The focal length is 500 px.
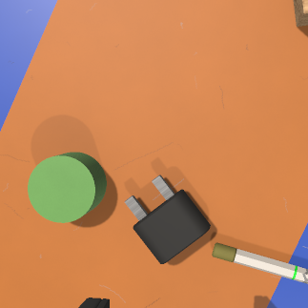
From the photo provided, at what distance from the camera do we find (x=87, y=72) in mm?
335

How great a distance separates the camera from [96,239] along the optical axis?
1.134ft

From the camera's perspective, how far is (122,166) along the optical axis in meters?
0.337

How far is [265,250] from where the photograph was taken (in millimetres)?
325

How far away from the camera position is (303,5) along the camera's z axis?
26.0cm

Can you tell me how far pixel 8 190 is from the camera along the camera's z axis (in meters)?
0.354

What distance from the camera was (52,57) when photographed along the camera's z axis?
33.9 centimetres
